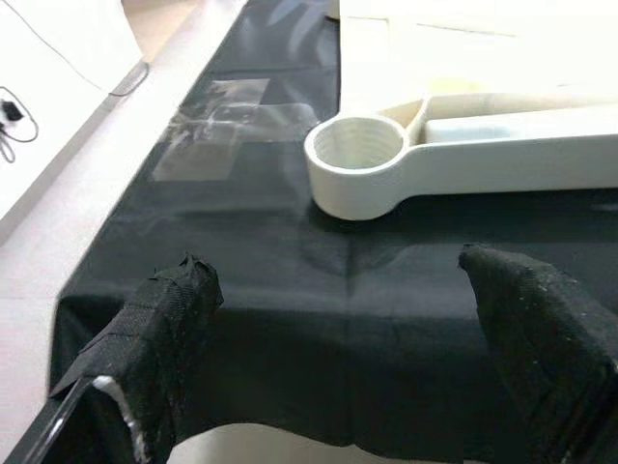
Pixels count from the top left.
Q: Give the depth of the spot at pixel [335, 52] relative to the camera.
A: 32.4 cm.
Q: Does the spot at pixel [148, 373] appear deeper in the image than the spot at pixel [364, 290]? Return a boolean.
A: False
Q: Which is closer to where the photo was taken from, the spot at pixel [279, 267] or the spot at pixel [182, 339]?
A: The spot at pixel [182, 339].
Q: Pick the nearer of the spot at pixel [358, 29] and the spot at pixel [496, 341].
A: The spot at pixel [496, 341].
